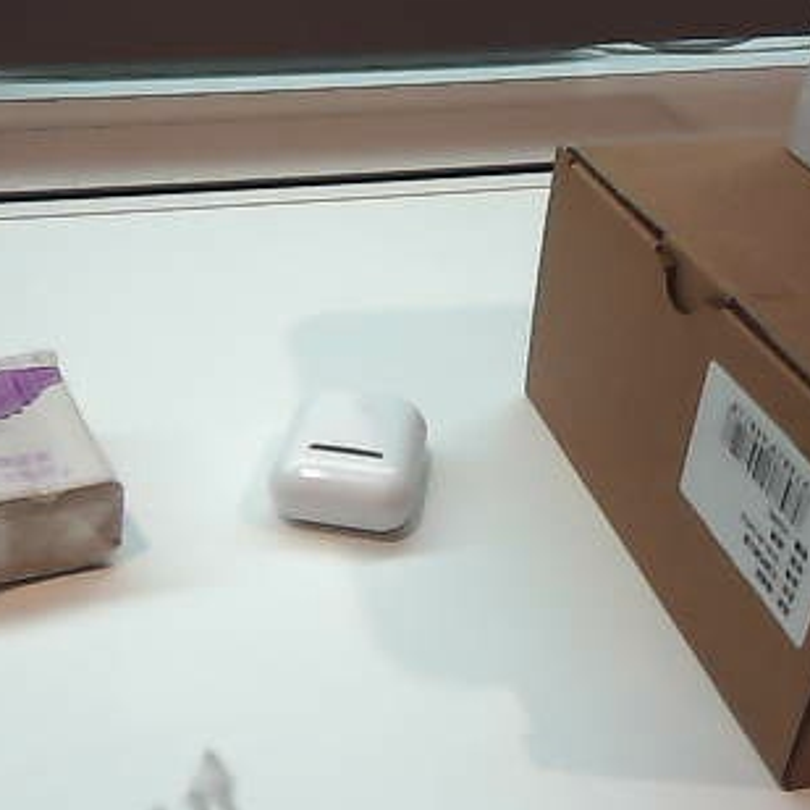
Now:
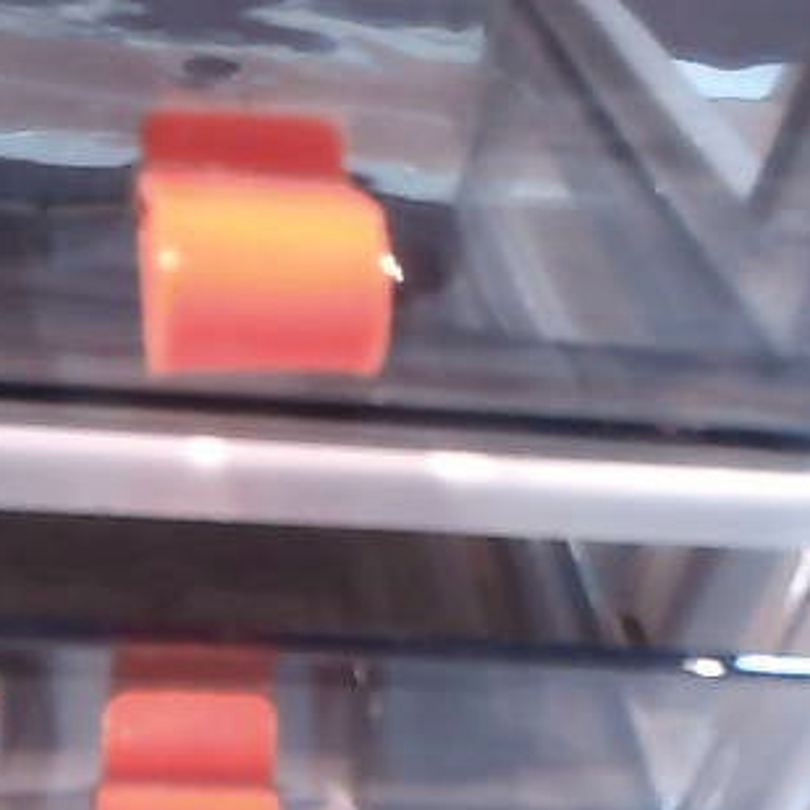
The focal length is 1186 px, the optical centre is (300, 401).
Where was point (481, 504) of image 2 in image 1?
out of view
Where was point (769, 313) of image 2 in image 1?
out of view
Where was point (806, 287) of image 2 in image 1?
out of view
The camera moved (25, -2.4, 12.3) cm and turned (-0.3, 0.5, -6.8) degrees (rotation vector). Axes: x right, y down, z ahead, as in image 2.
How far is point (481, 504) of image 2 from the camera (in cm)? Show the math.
In image 1: out of view, so can't triangulate
Estimated depth ≈ 11.1 cm
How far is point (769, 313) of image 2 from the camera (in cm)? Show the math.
In image 1: out of view, so can't triangulate
Estimated depth ≈ 11.0 cm
